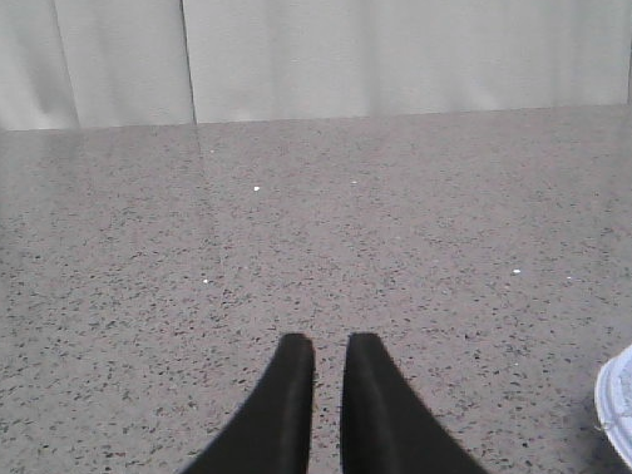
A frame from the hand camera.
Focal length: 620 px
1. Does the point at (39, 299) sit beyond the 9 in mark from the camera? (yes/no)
Yes.
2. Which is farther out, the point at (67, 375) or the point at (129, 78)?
The point at (129, 78).
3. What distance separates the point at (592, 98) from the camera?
24.1 in.
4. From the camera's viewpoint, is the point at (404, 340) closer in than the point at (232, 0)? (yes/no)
Yes.
